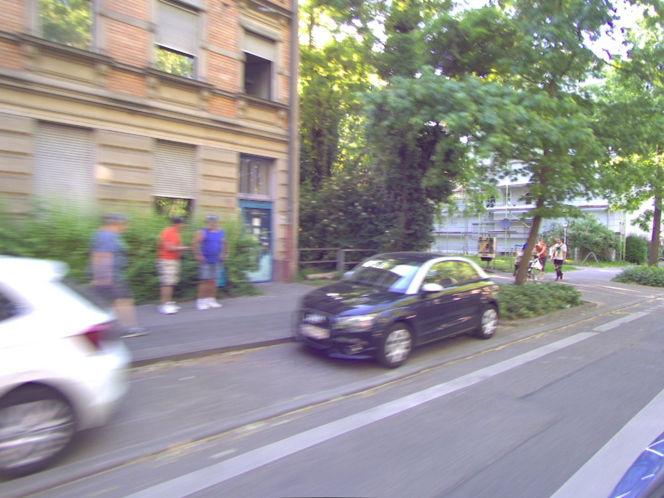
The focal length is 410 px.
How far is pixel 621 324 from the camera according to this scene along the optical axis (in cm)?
838

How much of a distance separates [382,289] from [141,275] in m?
5.18

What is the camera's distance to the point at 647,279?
16.8 metres

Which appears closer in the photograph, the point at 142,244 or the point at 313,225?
the point at 142,244

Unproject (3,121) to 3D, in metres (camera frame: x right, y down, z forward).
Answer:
(-6.34, -2.36, 7.84)

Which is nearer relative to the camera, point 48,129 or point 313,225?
point 48,129

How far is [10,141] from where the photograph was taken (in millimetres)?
7914

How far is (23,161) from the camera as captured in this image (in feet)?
26.4

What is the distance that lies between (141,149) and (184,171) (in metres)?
1.17

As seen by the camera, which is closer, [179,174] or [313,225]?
[179,174]

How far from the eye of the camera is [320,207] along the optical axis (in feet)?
55.5

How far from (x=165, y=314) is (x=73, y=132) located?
4.72 meters

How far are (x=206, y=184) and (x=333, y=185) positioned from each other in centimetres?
554

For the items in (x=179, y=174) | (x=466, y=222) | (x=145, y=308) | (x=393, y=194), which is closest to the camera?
(x=145, y=308)

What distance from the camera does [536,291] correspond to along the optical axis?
1003cm

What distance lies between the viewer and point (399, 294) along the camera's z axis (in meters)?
5.58

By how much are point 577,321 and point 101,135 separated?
1101cm

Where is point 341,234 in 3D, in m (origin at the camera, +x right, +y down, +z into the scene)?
(0.35, -0.53, 15.26)

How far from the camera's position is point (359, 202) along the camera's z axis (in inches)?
601

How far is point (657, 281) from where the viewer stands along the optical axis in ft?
54.1

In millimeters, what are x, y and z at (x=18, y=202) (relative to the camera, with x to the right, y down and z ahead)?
(-6142, -879, 7996)

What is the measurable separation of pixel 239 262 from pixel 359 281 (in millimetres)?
4309

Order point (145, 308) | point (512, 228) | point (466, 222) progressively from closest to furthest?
point (145, 308) → point (512, 228) → point (466, 222)
